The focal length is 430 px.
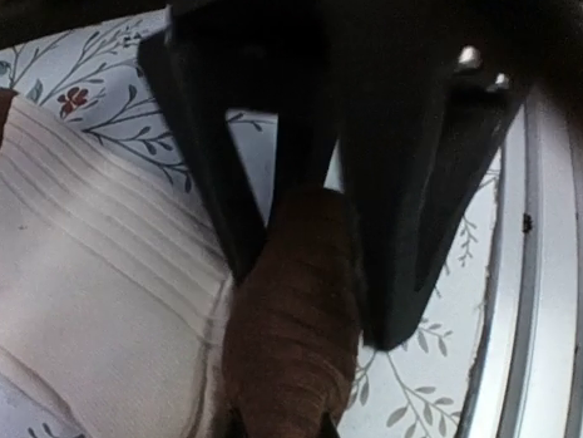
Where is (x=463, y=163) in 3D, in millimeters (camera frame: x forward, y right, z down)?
(92, 39, -13)

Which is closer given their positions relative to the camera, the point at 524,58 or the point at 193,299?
the point at 524,58

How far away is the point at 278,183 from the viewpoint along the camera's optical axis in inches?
5.28

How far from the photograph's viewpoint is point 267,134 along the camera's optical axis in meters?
0.166

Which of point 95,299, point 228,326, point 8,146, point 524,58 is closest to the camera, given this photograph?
point 524,58

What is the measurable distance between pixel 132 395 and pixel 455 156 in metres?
0.106

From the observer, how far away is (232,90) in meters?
0.108

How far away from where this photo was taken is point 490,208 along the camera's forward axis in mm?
160

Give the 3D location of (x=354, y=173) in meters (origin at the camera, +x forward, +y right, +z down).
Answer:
(0.076, 0.011, -0.008)

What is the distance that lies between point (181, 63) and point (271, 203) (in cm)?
5.6

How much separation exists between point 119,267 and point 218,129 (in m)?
0.058

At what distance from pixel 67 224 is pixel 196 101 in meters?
0.072

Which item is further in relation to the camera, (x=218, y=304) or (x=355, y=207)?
(x=218, y=304)

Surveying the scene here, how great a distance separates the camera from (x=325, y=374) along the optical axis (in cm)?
9.1

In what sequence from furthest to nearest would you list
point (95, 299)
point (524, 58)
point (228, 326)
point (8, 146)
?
point (8, 146)
point (95, 299)
point (228, 326)
point (524, 58)

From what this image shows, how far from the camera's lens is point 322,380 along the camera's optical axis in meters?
0.090

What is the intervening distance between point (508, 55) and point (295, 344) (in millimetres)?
77

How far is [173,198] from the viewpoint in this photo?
14.6 centimetres

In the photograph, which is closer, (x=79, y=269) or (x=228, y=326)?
(x=228, y=326)

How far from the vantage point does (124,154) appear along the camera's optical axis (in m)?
0.153

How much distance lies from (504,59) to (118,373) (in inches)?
5.01

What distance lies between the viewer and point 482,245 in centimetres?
15.1

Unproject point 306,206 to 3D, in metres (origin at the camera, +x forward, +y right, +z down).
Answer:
(0.115, 0.004, -0.003)
